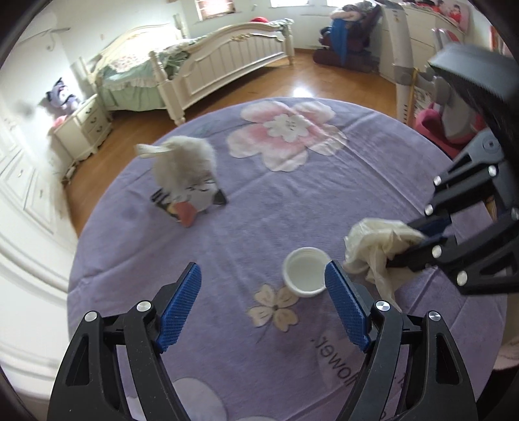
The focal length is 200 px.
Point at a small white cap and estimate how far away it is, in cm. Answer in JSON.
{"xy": [307, 272], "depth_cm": 14.1}
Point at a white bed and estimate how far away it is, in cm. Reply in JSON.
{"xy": [207, 65], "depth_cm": 124.1}
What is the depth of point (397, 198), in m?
0.173
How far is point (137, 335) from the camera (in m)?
0.052
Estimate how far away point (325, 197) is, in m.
0.187
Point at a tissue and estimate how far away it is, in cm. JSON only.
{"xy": [372, 245], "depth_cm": 11.9}
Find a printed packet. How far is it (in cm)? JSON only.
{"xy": [196, 199], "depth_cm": 19.2}
